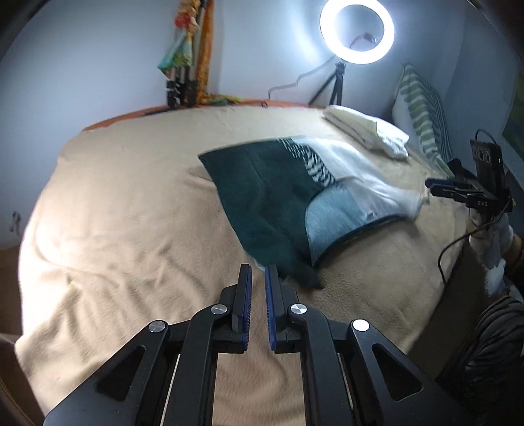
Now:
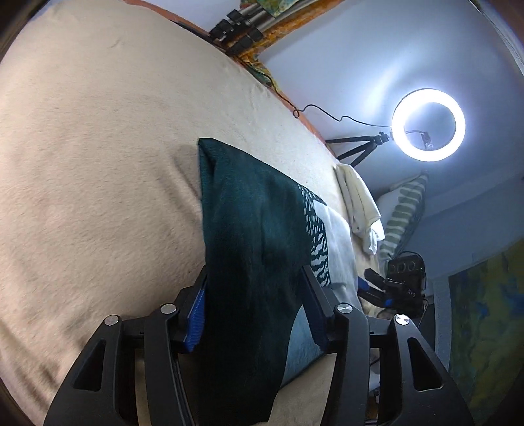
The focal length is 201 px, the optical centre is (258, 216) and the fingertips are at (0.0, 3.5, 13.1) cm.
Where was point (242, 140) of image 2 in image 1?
[225, 144]
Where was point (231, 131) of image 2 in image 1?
[215, 144]
